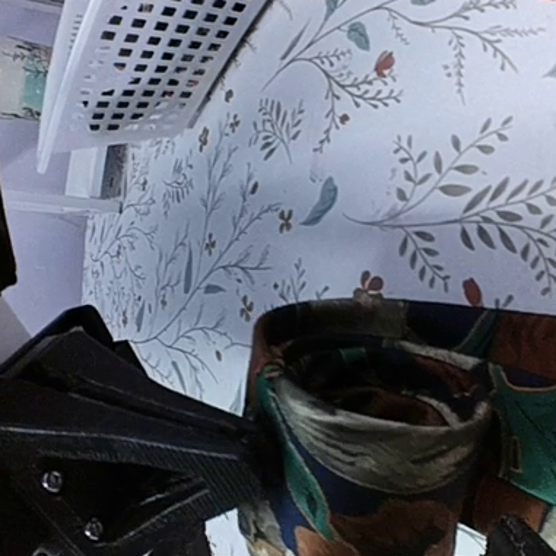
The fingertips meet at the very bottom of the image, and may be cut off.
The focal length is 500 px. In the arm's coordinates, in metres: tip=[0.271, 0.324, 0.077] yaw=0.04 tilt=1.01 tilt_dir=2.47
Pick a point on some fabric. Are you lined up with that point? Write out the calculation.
Fabric: at (488, 415)
Going straight down, the gripper lands at: (399, 525)
Error right in the picture ≈ 0.008 m
Error up in the picture ≈ 0.023 m
Picture right, in the arm's axes = (cos(yaw), sin(yaw)) = (cos(0.04), sin(0.04)) = (0.999, 0.040)
Picture up, in the arm's axes = (-sin(yaw), cos(yaw)) = (-0.040, 0.999)
Move = error right × picture right + error up × picture up = 0.008 × (0.999, 0.040) + 0.023 × (-0.040, 0.999) = (0.007, 0.023) m
Goal = tip + move = (0.271, 0.324) + (0.007, 0.023) = (0.278, 0.347) m
Distance to move = √(0.007² + 0.023²) = 0.024 m
Lined up (within 0.02 m)? 0.024 ≥ 0.02, so no
